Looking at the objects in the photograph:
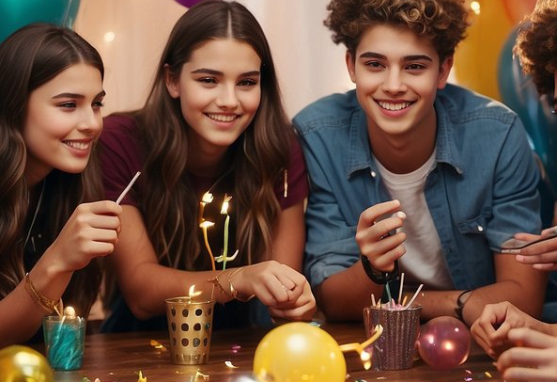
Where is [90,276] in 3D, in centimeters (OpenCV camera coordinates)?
(-45, 21, 267)

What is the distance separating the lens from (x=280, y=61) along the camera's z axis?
4573 mm

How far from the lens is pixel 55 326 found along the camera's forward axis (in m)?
2.10

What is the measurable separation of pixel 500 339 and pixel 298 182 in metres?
0.91

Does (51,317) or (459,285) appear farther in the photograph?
(459,285)

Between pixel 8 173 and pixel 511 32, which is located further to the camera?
pixel 511 32

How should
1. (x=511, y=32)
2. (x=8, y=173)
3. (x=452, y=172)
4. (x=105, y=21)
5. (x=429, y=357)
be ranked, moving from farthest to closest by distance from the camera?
(x=105, y=21), (x=511, y=32), (x=452, y=172), (x=8, y=173), (x=429, y=357)

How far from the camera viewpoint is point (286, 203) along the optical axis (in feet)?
9.29

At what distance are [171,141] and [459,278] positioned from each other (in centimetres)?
83

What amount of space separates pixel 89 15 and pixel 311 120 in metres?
1.68

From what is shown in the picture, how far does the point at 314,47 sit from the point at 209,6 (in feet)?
6.09

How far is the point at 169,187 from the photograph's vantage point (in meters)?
2.75

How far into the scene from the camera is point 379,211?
224 cm

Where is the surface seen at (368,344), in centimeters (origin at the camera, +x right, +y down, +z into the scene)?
(17, 30, 212)

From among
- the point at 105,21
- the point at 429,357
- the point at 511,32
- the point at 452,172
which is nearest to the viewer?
the point at 429,357

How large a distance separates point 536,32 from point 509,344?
0.73 meters

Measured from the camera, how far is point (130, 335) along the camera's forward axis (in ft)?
8.42

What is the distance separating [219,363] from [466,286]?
93 centimetres

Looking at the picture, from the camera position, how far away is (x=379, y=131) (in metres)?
2.89

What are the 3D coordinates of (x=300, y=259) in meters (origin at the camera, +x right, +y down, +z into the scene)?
(0.06, 0.18, 2.84)

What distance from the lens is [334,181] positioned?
290cm

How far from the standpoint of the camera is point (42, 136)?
249 cm

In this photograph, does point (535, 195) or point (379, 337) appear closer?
point (379, 337)
